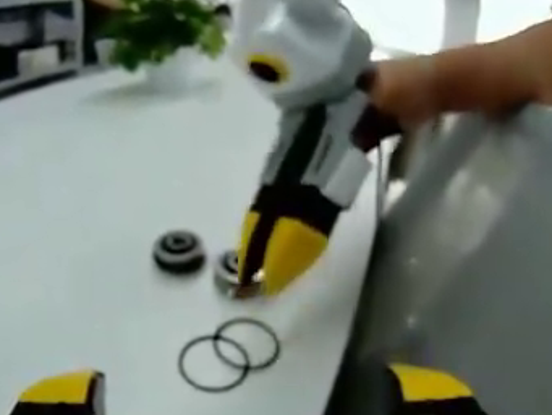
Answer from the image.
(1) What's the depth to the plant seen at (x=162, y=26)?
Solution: about 75.0 cm
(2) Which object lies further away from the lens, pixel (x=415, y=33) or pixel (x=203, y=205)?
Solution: pixel (x=415, y=33)
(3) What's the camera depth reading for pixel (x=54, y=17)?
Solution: about 208.6 cm
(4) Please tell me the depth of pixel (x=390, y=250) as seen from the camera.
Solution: about 34.2 cm
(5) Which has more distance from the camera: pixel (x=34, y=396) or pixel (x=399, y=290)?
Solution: pixel (x=399, y=290)
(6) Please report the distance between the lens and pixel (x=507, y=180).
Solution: about 22.5 cm
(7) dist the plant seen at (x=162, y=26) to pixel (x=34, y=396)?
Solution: about 87.7 cm
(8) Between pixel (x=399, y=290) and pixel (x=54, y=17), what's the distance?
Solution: about 309.5 cm
